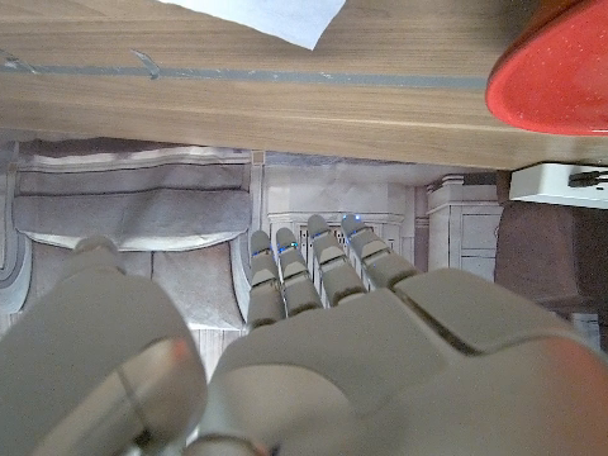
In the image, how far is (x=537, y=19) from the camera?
0.446 feet

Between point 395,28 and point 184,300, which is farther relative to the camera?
point 184,300

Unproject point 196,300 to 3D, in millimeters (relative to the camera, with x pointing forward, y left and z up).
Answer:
(535, 215, -135)

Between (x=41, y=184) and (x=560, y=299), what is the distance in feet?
3.53

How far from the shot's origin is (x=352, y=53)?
24.5cm

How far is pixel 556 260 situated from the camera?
0.56m

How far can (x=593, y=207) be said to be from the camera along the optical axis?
559mm

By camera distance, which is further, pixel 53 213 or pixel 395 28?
pixel 53 213

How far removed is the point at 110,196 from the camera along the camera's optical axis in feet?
1.90

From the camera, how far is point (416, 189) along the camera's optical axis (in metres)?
0.56

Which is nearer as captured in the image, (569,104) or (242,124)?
(569,104)

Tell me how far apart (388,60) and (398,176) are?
327mm

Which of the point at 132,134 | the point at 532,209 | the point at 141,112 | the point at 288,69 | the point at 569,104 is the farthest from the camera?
the point at 532,209

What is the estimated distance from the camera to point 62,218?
0.58 m

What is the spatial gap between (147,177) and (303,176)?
1.080 feet

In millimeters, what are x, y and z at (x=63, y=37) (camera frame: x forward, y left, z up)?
(237, 223, 163)

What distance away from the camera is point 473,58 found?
24.7 cm

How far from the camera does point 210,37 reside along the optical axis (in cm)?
23.1

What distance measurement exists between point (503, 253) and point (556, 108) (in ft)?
1.34

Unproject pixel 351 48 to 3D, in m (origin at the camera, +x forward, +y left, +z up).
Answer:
(0.238, -0.036, 0.132)

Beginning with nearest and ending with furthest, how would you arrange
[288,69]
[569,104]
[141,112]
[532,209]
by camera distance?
[569,104], [288,69], [141,112], [532,209]

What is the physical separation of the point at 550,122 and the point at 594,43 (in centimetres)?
4.1
